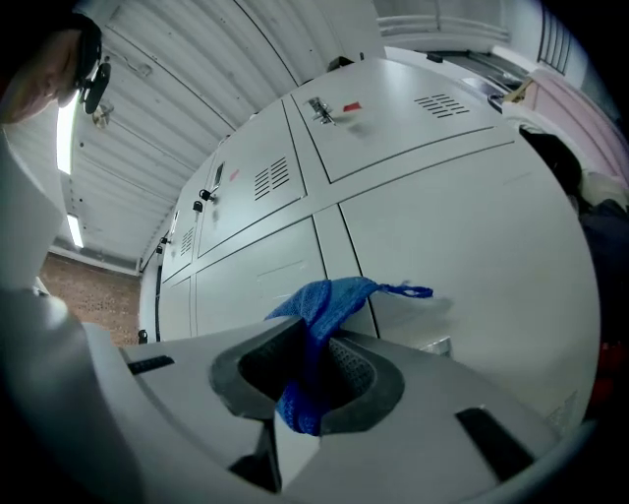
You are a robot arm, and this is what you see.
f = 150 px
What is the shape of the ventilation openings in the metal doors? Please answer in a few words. Narrow, elongated slots.
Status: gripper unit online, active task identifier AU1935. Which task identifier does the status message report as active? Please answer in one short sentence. The active task identifier is AU1935.
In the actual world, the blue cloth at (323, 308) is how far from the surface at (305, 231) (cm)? 9.0 cm
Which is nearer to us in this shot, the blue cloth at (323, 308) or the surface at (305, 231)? the blue cloth at (323, 308)
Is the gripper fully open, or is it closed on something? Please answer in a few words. Closed on a blue cloth.
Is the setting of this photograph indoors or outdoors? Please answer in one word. Indoors
